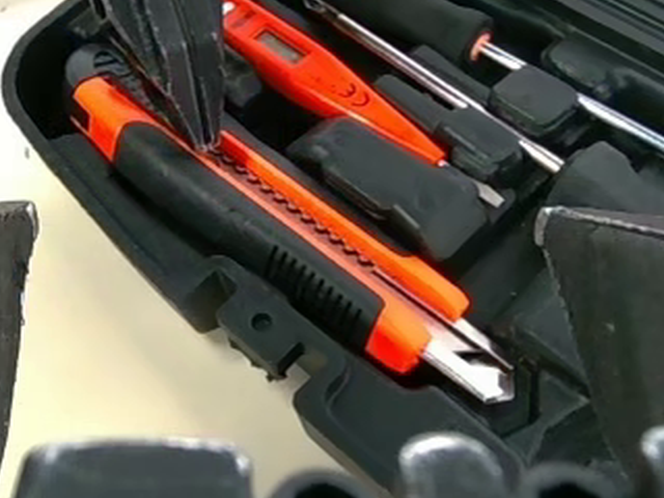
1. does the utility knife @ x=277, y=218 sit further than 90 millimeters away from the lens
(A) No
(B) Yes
(B) Yes
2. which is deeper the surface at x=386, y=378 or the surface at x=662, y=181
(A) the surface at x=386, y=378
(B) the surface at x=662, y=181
(B) the surface at x=662, y=181
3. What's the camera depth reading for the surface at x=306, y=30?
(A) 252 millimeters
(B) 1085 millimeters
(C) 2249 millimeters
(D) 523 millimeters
(A) 252 millimeters
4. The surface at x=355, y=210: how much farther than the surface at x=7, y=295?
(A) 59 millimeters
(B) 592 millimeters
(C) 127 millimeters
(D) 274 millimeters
(C) 127 millimeters
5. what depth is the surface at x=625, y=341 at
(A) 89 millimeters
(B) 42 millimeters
(A) 89 millimeters
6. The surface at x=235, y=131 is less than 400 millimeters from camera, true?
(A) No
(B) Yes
(B) Yes
